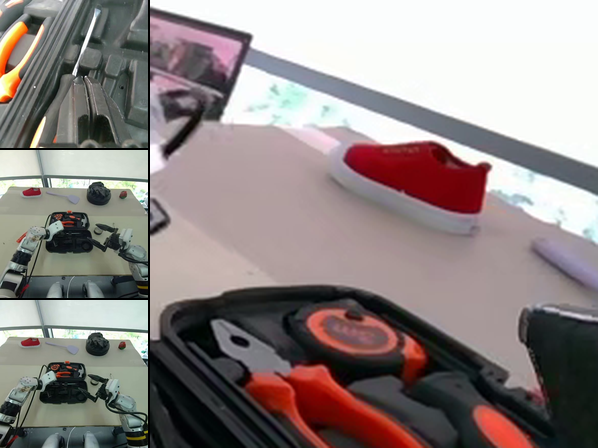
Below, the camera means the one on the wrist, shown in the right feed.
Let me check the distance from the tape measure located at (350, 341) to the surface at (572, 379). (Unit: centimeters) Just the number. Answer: 29.4
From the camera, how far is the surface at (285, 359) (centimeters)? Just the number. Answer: 36.2
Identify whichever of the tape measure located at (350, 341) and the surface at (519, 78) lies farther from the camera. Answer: surface at (519, 78)
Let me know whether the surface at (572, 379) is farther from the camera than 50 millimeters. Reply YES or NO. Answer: YES
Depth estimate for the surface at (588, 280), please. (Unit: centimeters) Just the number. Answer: 65.8
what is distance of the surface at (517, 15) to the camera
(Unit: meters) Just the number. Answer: 1.016
